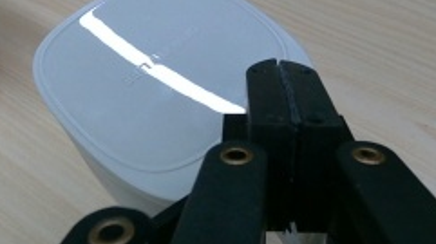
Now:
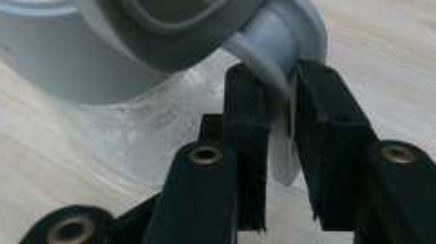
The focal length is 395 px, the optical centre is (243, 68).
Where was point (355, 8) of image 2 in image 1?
[363, 107]
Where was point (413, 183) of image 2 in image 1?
on the gripper
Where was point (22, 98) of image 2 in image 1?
[83, 171]
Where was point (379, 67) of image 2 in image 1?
hidden
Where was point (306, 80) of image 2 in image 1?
on the gripper
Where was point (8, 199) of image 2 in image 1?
out of view
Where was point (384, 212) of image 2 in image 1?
on the gripper
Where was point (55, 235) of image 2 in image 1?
on the gripper
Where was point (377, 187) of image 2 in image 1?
on the gripper
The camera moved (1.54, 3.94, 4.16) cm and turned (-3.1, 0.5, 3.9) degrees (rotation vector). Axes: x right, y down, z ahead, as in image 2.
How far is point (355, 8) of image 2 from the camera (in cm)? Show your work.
Same point in image 1: (363, 107)
Lens distortion: small
With the camera's turn undone = (363, 107) rotated by (3.1, -0.5, -3.9) degrees = (360, 77)
Disparity in y = 77 - 8 = 69 px
Pixels from centre = 77 - 68 = 9 px
Depth = (focal length × move down - pixels from centre × move ahead) / disparity = (395 × 3.94 - 9 × 4.16) / 69 = (1556.3 - 37.44) / 69 = 1518.86 / 69 = 22.0 cm
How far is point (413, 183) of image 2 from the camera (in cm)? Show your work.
Same point in image 1: it moves with the camera, so can't triangulate
Depth ≈ 6.3 cm
